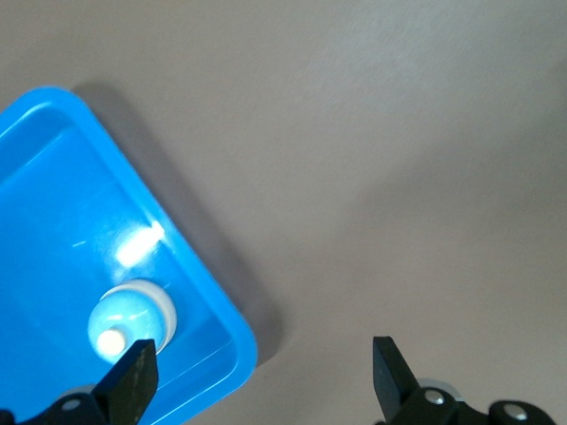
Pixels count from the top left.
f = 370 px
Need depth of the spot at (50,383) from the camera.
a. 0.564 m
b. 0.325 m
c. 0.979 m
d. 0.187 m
b. 0.325 m
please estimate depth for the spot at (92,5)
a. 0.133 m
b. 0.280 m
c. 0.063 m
b. 0.280 m
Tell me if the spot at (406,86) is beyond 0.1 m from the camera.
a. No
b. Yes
b. Yes
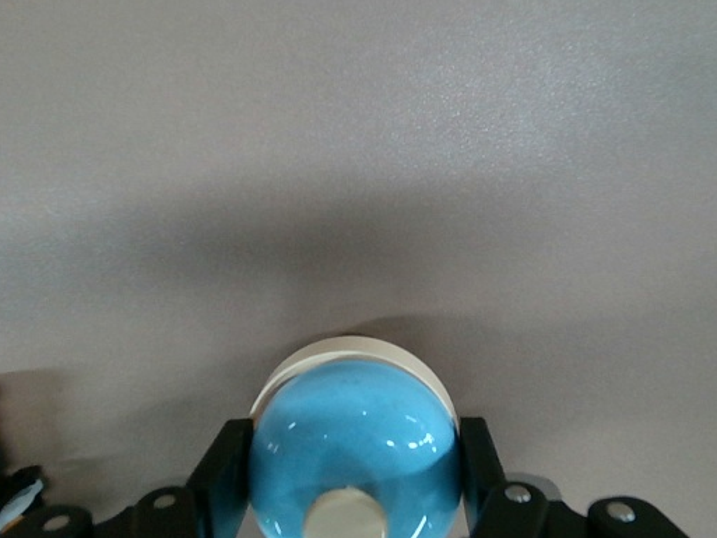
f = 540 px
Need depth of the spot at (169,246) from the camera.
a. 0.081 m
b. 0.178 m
b. 0.178 m
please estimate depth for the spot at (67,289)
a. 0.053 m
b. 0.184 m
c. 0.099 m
b. 0.184 m
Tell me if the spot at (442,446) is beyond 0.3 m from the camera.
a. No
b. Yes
a. No
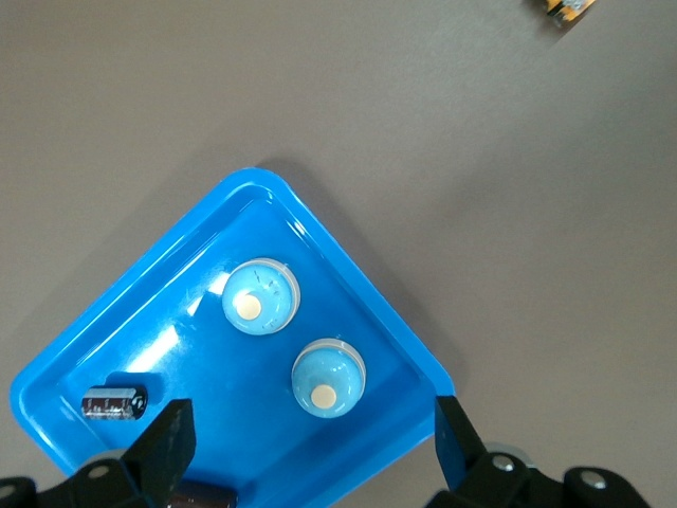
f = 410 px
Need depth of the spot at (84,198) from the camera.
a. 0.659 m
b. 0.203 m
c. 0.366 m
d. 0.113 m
c. 0.366 m
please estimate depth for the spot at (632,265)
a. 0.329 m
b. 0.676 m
a. 0.329 m
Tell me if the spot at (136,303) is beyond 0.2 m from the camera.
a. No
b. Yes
b. Yes
